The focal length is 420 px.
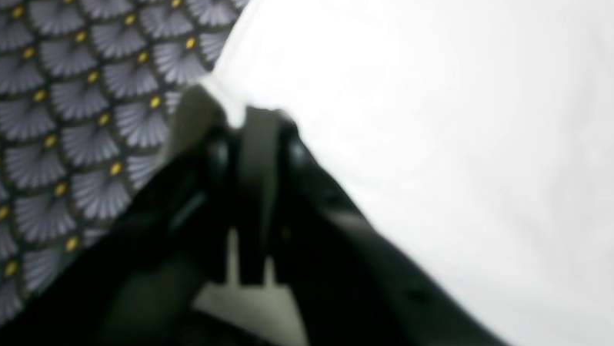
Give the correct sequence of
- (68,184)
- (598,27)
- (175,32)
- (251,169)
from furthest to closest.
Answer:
(598,27), (175,32), (68,184), (251,169)

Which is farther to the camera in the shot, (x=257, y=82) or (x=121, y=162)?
(x=257, y=82)

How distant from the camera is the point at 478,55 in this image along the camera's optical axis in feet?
0.871

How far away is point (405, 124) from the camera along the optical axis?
241 millimetres

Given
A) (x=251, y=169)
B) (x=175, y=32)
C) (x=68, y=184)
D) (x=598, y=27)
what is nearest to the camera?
(x=251, y=169)

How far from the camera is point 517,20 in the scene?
27.9 cm

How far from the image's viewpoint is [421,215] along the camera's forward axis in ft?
0.746

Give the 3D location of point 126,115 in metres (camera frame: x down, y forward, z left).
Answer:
(-0.030, 0.206, 0.094)

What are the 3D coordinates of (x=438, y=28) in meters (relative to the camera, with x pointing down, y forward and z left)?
(-0.088, 0.265, -0.078)

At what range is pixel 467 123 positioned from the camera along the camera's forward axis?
0.818 ft

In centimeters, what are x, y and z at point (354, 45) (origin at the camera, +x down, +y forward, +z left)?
(-7.5, 25.0, -2.7)

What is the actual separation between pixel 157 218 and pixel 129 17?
193 mm

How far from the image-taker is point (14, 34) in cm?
20.9

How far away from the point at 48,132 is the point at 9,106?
0.026m

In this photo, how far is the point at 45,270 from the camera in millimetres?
177

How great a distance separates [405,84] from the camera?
24.8cm

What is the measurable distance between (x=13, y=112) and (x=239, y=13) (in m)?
0.136

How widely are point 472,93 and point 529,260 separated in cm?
9.5

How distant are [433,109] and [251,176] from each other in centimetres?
17.4

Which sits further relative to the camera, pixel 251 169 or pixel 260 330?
pixel 260 330

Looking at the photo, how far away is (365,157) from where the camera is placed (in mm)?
230

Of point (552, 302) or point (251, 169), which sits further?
point (552, 302)

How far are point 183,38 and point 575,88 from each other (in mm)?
235
